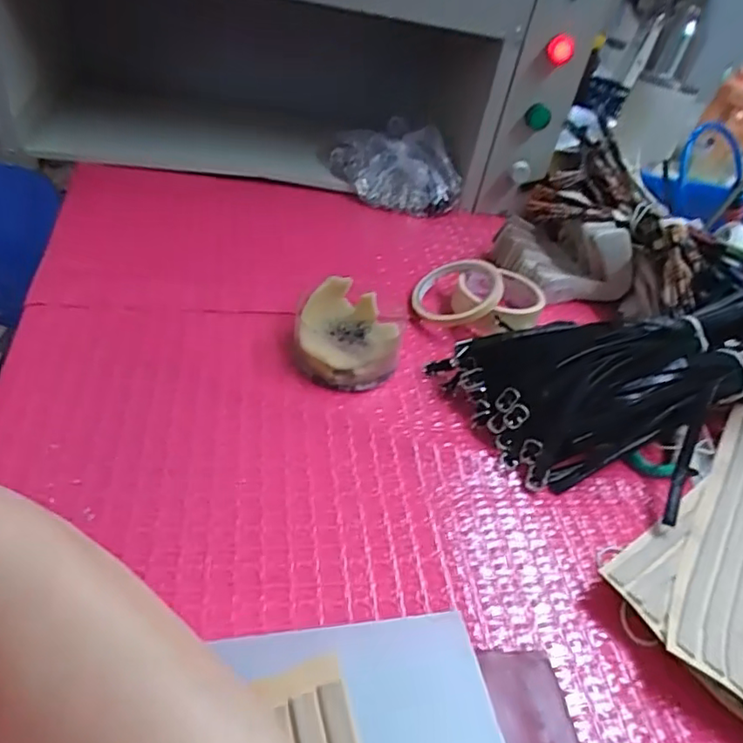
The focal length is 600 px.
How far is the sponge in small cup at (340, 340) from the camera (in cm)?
52.6
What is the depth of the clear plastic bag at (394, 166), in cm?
80.1
